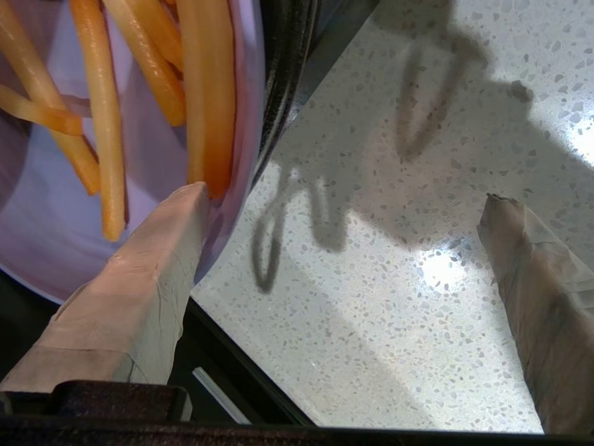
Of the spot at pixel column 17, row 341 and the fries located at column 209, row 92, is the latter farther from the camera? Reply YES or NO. NO
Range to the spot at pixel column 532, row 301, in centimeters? 9.4 centimeters
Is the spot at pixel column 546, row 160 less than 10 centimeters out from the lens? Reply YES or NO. NO
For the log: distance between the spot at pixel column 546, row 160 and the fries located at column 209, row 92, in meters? 0.125 meters
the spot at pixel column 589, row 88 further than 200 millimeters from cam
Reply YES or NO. NO
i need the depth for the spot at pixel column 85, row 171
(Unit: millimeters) 174 millimeters
